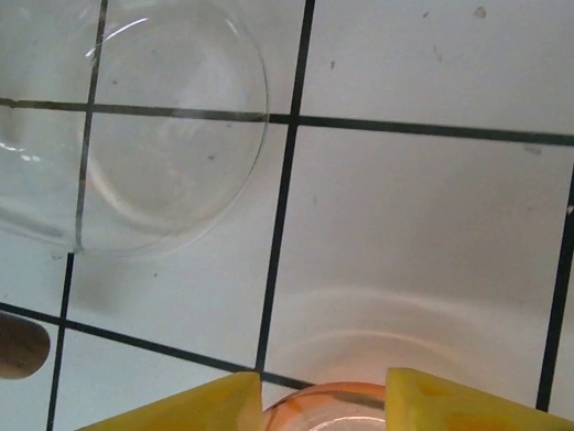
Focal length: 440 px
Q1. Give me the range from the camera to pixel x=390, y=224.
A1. approximately 15.4 cm

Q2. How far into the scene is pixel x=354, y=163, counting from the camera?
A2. approximately 16.0 cm

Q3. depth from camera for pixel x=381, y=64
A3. approximately 15.8 cm

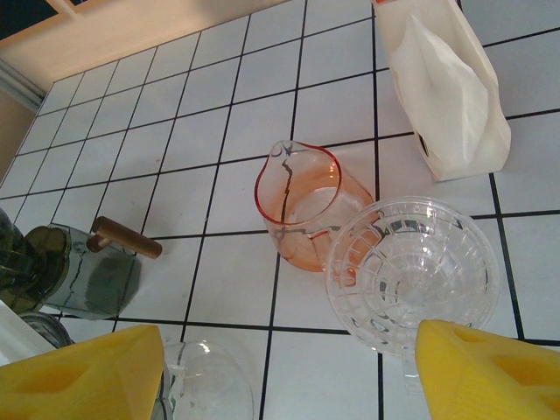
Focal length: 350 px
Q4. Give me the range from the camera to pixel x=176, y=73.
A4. approximately 58.3 cm

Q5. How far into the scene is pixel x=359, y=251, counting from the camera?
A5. approximately 25.5 cm

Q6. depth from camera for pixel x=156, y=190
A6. approximately 47.4 cm

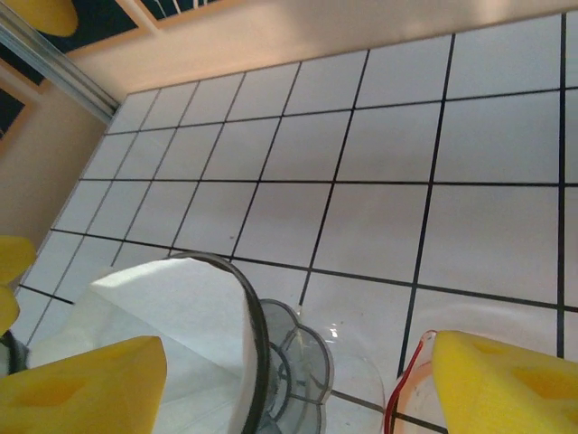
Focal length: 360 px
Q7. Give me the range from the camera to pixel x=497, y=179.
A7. approximately 30.8 cm

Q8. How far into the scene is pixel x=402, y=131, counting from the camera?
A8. approximately 37.5 cm

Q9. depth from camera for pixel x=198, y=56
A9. approximately 55.9 cm

